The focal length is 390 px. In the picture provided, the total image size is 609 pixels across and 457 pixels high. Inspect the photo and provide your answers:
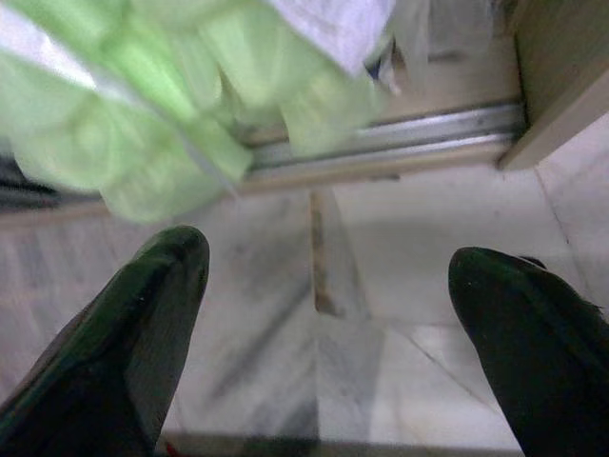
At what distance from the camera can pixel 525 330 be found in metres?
0.071

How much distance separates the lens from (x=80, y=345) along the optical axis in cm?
5.7

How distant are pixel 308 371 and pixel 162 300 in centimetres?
66.5

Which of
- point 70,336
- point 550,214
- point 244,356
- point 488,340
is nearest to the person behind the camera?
point 70,336

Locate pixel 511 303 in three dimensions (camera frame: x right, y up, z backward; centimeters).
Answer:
(4.0, -1.5, -7.5)

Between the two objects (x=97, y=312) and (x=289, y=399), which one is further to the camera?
(x=289, y=399)

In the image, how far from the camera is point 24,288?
852mm

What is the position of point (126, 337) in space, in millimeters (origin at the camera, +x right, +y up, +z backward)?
(-28, -17, -60)

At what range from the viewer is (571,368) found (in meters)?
0.060

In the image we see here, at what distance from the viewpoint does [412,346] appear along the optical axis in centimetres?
64.1

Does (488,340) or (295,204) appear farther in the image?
(295,204)

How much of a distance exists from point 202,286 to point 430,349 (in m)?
0.608

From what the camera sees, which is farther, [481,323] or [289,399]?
[289,399]

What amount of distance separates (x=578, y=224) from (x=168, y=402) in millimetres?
660

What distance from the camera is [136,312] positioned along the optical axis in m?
0.063

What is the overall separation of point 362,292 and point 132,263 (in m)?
0.617

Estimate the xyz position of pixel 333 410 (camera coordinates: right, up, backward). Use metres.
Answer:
(0.046, -0.320, -0.671)

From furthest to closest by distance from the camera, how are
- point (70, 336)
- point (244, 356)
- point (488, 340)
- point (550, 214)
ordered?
1. point (244, 356)
2. point (550, 214)
3. point (488, 340)
4. point (70, 336)

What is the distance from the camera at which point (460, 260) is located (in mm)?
99

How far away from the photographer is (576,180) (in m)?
0.573

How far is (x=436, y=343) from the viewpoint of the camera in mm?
628

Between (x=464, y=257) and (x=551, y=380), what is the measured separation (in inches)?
1.43
